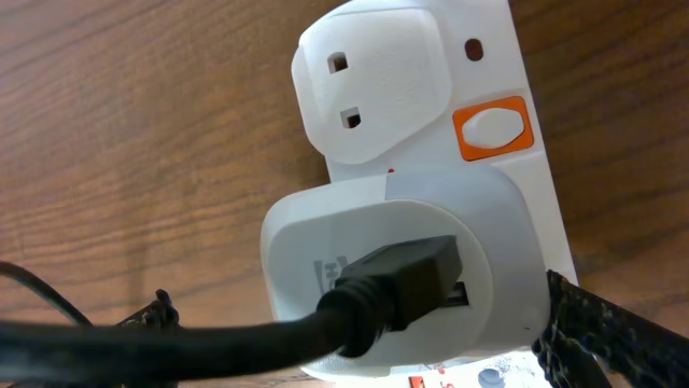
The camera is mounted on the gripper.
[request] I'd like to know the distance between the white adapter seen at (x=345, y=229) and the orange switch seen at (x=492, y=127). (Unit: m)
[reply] 0.053 metres
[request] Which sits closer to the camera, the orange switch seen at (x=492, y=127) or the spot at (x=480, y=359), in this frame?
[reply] the spot at (x=480, y=359)
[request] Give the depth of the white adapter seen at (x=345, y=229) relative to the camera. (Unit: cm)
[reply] 8.0 centimetres
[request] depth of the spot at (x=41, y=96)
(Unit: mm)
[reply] 205 millimetres
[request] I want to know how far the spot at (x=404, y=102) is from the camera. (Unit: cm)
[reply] 10.4 centimetres
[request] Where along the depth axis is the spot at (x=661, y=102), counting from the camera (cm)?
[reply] 10.6 centimetres
